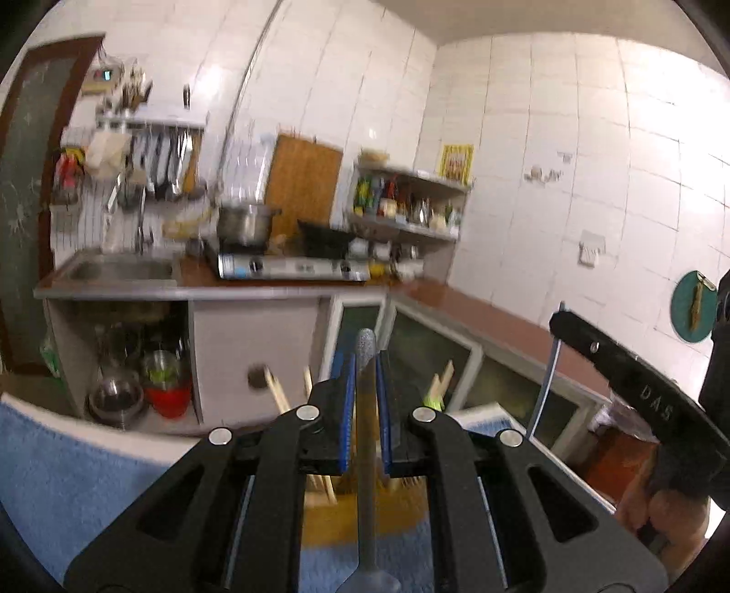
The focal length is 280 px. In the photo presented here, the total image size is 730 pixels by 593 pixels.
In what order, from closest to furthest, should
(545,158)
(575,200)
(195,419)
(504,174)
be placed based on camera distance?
(195,419)
(575,200)
(545,158)
(504,174)

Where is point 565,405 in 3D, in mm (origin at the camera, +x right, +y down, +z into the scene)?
(712, 405, 748)

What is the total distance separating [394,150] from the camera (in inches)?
72.06

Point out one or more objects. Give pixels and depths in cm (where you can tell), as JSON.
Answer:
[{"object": "blue towel", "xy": [55, 474]}, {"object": "grey metal spoon", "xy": [367, 457], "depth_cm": 10.4}, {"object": "yellow wooden utensil holder", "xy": [401, 514], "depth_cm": 22.3}]

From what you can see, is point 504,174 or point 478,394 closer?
point 478,394

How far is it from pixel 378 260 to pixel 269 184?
0.77 metres

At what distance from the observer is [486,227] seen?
156.5cm

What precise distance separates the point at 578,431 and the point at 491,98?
1.94 m

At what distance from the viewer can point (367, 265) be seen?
4.481ft

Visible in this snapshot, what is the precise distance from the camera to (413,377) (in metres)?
1.31

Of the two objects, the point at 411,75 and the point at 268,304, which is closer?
the point at 268,304

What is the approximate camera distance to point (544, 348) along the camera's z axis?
988mm

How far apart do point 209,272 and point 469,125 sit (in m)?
1.80

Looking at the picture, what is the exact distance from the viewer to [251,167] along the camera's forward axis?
1.29 metres

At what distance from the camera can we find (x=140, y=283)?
72.7 centimetres

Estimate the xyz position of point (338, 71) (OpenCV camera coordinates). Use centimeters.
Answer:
(-15.9, -135.6, 135.2)

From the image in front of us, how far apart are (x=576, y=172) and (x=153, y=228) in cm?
217.8

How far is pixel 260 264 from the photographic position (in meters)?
1.00
